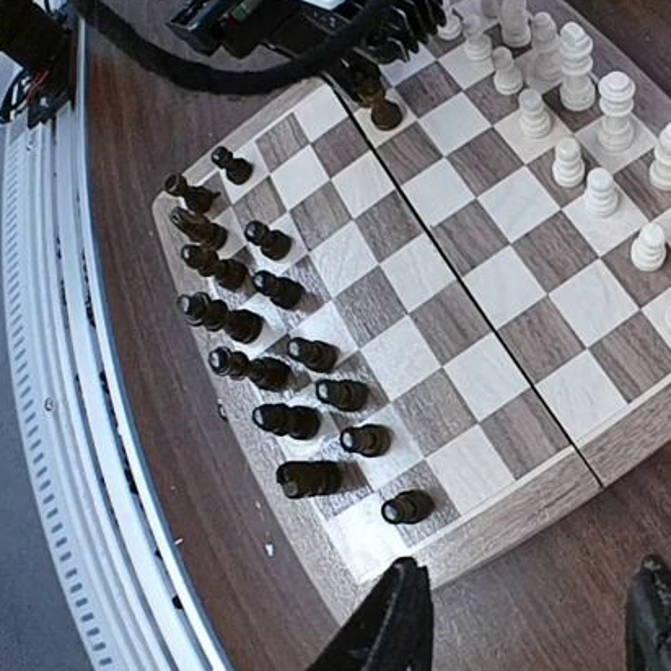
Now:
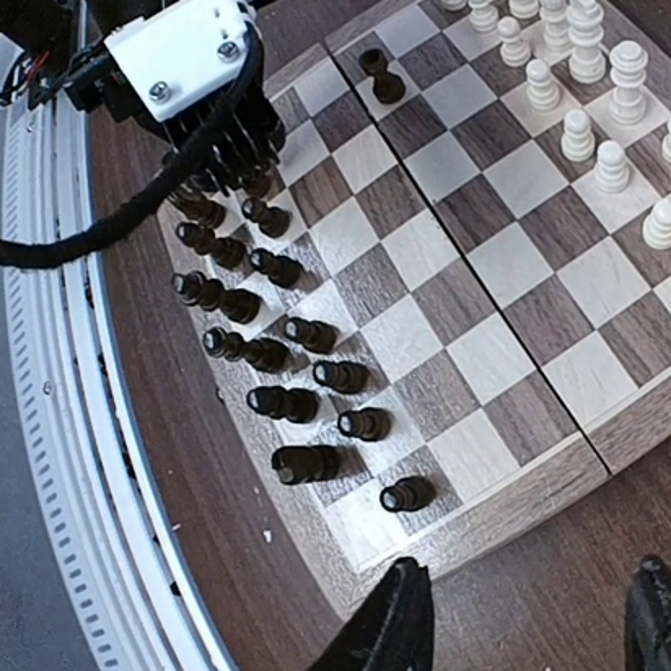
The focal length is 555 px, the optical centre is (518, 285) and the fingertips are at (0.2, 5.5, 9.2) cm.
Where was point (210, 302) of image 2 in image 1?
[215, 322]
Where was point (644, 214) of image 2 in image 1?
[632, 237]
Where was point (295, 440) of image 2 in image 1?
[297, 456]
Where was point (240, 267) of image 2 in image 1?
[242, 289]
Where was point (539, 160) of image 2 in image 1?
[532, 186]
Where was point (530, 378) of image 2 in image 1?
[524, 395]
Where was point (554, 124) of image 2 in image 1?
[546, 151]
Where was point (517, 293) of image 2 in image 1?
[510, 315]
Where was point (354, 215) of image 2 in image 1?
[354, 239]
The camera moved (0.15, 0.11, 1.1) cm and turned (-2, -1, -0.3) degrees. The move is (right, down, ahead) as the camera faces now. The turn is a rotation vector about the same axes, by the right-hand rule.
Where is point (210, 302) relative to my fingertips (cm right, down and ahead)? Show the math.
Same point in image 1: (215, 322)
Lens distortion: significant, but it mostly cancels in the depth
Corrected for the turn = (215, 322) rotated by (2, 1, 0.3) degrees = (228, 301)
Shift in x = 228 − 210 = 18 px
Pixels from centre = 228 − 518 = -290 px
Depth = (focal length × move right − pixels from centre × move ahead) ÷ shift = (555 × 0.15 − (-290) × 1.1) ÷ 18 = (83.25 − (-319)) ÷ 18 = 402.25 ÷ 18 = 22.3 cm
Right of the camera ≈ -13.8 cm
Down from the camera ≈ 0.7 cm
Offset = (right, down, depth) − fingertips = (-13.8, 0.7, 22.3) − (0.2, 5.5, 9.2) = (-14.0, -4.8, 13.1) cm
If I closed now, would that point be between the fingertips? no
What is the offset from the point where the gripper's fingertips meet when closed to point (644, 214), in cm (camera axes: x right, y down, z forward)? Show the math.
Same point in image 1: (632, 237)
Lens distortion: small
Corrected for the turn = (632, 237) rotated by (2, 1, 0.3) degrees = (643, 218)
Shift in y = 218 − 214 = 4 px, too small to triangulate
Depth by eye ≈ 24.1 cm
Right of the camera ≈ 5.6 cm
Down from the camera ≈ -3.2 cm
Offset = (right, down, depth) − fingertips = (5.6, -3.2, 24.1) − (0.2, 5.5, 9.2) = (5.4, -8.7, 14.9) cm
If I closed now, would that point be between the fingertips? no
